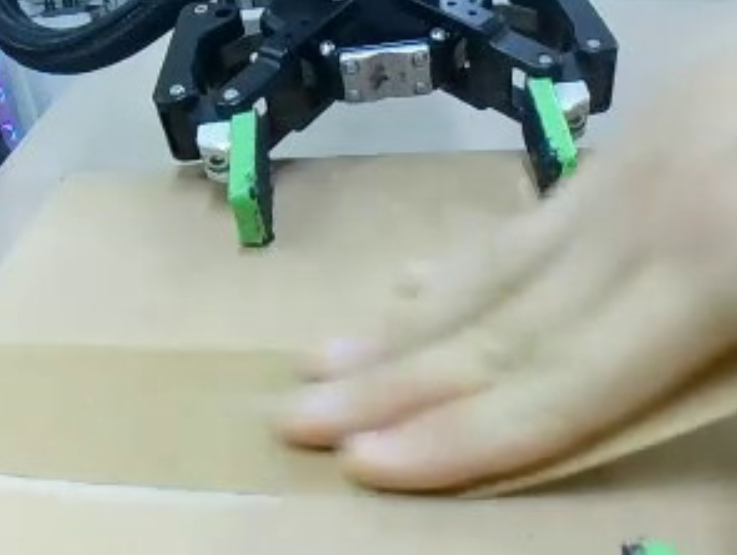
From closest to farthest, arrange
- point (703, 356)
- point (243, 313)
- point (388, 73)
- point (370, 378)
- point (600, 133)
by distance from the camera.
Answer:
point (703, 356) < point (370, 378) < point (243, 313) < point (388, 73) < point (600, 133)

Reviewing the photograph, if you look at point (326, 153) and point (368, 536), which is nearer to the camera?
point (368, 536)

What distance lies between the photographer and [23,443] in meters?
0.204

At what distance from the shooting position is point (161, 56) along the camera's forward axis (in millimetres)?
688

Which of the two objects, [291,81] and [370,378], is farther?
[291,81]

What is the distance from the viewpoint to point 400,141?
539 millimetres

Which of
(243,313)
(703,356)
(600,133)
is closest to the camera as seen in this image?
(703,356)

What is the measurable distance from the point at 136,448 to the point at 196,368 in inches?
1.24

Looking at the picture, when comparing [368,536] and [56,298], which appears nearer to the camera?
[368,536]

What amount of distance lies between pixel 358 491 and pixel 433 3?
0.175 metres

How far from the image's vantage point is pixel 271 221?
0.277m

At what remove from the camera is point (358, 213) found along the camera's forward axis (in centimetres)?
28.1

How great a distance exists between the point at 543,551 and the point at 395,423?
0.043 metres

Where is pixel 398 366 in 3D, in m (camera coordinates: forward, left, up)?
(0.202, -0.007, -0.020)

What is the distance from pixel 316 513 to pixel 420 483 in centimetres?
2.3

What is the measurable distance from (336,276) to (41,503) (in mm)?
105

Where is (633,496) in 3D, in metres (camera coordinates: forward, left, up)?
(0.181, -0.056, -0.046)

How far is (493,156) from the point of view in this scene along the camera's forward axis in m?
0.298

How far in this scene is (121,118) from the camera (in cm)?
60.2

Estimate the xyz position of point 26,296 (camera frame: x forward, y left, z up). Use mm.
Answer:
(259, 103, -5)

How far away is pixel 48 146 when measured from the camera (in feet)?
1.896

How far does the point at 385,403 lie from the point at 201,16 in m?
0.168

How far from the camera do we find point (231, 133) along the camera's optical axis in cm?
27.4
